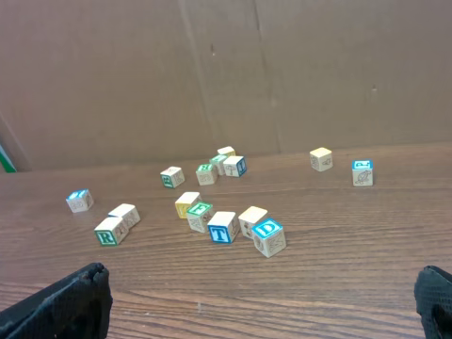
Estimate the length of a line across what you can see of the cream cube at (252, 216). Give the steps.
True span ≈ 3.9 cm
Endpoints: (242, 232), (258, 208)
Apparent span = √((258 - 242)² + (232 - 208)²) = 29 px
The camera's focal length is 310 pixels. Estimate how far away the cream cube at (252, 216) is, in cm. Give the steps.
Distance from the camera = focal length · true span / apparent span = 310 · 3.9 / 29 = 41.7 cm
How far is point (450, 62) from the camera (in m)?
0.511
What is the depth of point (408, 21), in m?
0.496
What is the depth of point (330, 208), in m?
0.440
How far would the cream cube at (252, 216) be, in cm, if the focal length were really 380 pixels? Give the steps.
Distance from the camera = focal length · true span / apparent span = 380 · 3.9 / 29 = 51.1 cm
